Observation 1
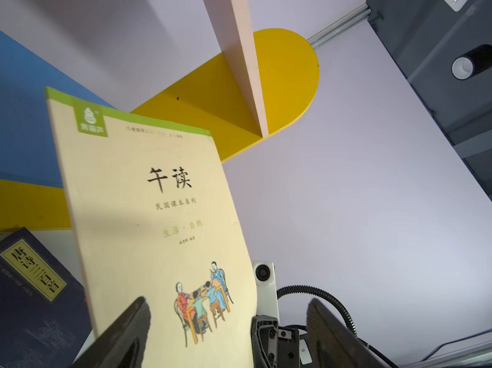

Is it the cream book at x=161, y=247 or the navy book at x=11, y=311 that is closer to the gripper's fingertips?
The cream book.
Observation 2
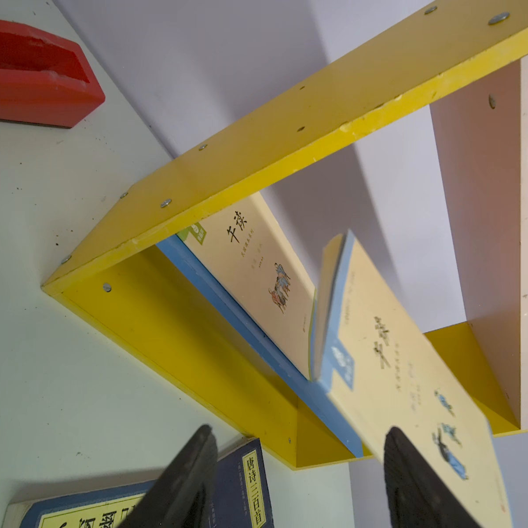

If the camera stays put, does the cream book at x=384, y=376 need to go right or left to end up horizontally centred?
Left.
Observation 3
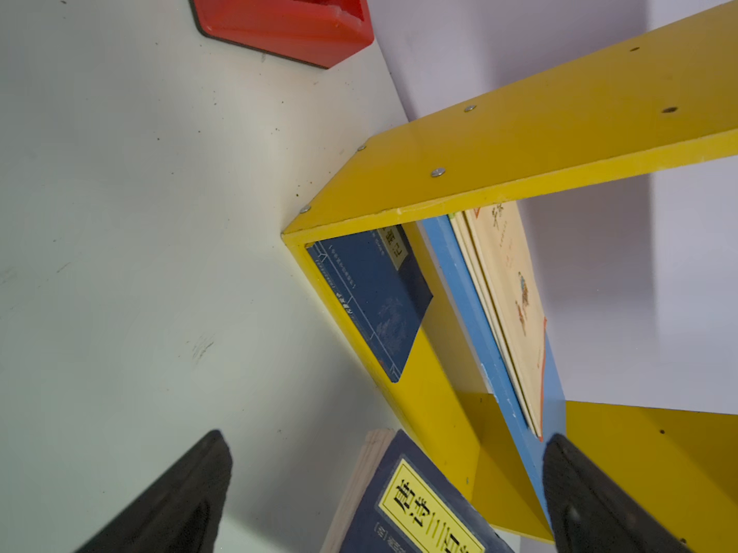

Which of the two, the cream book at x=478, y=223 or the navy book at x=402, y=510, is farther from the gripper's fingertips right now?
The cream book.
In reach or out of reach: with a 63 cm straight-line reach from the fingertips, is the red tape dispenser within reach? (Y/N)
Y.
